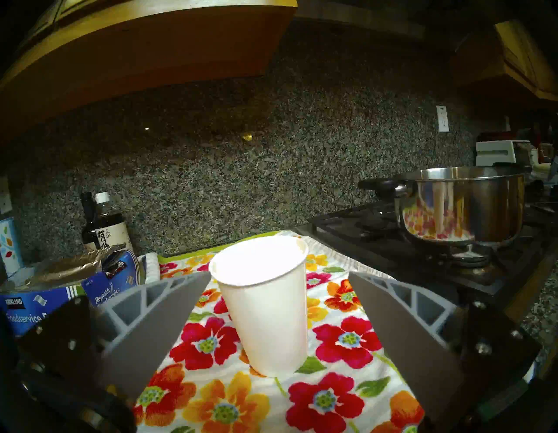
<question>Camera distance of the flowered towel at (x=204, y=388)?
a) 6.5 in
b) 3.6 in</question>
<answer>a</answer>
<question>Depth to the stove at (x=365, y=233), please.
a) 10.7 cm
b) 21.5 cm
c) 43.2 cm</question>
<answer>c</answer>
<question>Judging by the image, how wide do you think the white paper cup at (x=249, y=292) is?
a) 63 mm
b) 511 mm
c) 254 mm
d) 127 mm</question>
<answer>a</answer>
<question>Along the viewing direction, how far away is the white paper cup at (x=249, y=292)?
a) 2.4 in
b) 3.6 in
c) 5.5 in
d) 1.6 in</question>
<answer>c</answer>
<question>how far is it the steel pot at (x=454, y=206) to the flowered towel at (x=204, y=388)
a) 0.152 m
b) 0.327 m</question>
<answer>b</answer>
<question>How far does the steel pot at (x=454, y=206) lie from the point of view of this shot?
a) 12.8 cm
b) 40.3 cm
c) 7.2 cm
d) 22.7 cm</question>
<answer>d</answer>
